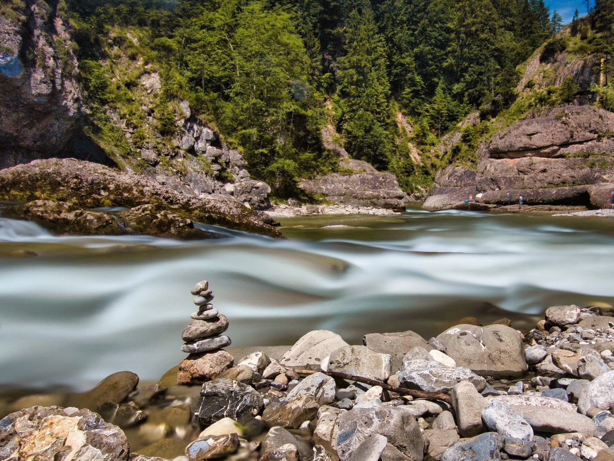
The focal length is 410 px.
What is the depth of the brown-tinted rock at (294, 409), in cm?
274.0
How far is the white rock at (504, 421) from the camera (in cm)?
235.2
